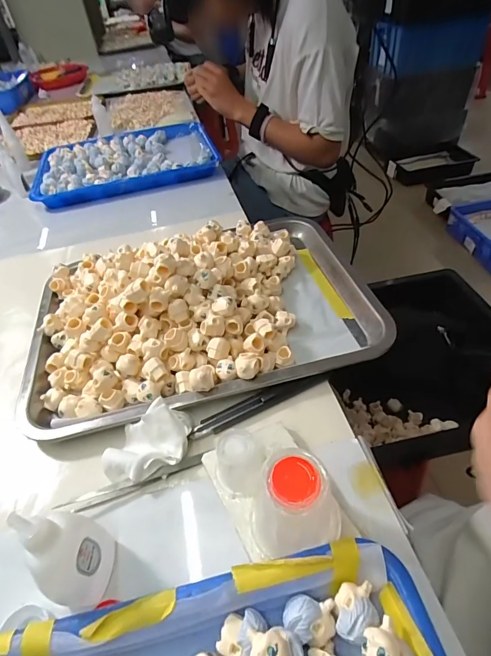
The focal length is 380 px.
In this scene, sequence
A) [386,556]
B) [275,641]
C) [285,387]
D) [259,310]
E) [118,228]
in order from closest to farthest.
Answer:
[275,641], [386,556], [285,387], [259,310], [118,228]

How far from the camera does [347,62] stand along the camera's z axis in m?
0.733

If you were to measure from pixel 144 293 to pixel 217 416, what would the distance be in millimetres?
127

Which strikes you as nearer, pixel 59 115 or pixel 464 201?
pixel 59 115

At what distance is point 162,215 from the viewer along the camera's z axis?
659 millimetres

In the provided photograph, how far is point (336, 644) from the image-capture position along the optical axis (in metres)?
0.209

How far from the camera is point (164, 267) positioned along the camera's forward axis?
1.118 ft

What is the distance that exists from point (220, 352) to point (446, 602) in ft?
0.881

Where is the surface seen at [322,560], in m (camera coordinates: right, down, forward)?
(0.045, 0.133, 0.216)

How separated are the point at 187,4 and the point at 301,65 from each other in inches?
12.62

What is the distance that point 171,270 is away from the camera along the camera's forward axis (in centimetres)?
34.9

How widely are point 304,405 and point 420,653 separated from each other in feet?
0.565

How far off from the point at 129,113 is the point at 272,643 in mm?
1061

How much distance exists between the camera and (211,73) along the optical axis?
0.787 m

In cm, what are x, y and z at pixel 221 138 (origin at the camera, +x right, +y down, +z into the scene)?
(-14.4, -113.6, 226.1)

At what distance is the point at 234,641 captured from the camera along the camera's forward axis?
0.202m

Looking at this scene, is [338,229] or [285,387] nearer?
[285,387]

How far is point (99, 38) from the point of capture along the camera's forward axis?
1625 mm

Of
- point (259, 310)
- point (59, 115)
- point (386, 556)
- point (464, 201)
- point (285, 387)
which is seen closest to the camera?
point (386, 556)

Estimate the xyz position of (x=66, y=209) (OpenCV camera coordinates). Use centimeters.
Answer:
(-30.3, -20.0, 63.7)

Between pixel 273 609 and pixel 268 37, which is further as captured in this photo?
pixel 268 37

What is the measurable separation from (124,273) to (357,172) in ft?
2.713

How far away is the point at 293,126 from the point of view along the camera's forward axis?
2.625ft
